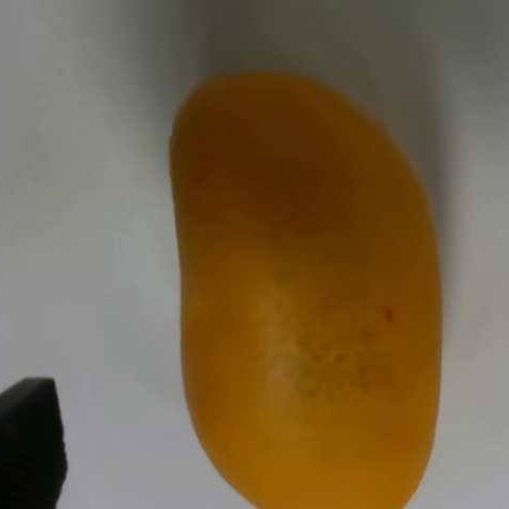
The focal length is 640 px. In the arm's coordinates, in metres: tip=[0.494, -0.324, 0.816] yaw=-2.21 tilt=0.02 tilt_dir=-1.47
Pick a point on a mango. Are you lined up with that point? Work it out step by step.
Mango: at (308, 287)
Spot straight below the gripper: (321, 399)
Error right in the image ≈ -0.003 m
Error up in the image ≈ 0.023 m
Image right, in the arm's axes = (cos(yaw), sin(yaw)) = (cos(-2.21), sin(-2.21)) = (-0.597, -0.803)
Image up, in the arm's axes = (-sin(yaw), cos(yaw)) = (0.803, -0.597)
Move = error right × image right + error up × image up = -0.003 × (-0.597, -0.803) + 0.023 × (0.803, -0.597) = (0.020, -0.011) m
New position = tip + move = (0.494, -0.324) + (0.020, -0.011) = (0.514, -0.335) m
Distance to move = √(0.020² + (-0.011)²) = 0.023 m
Lined up (within 0.02 m)? 0.023 ≥ 0.02, so no
